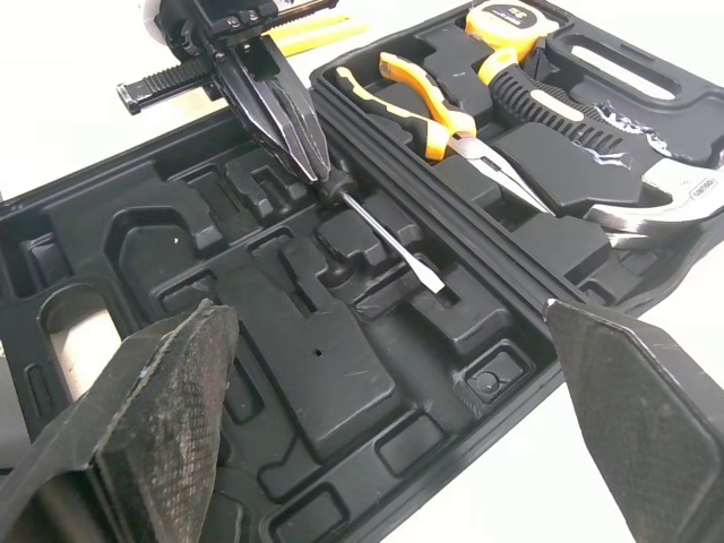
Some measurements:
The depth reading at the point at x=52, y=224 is 22.7 centimeters.
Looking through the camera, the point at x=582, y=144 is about 24.7 centimeters away.
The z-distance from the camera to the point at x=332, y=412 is 17.3 centimeters.
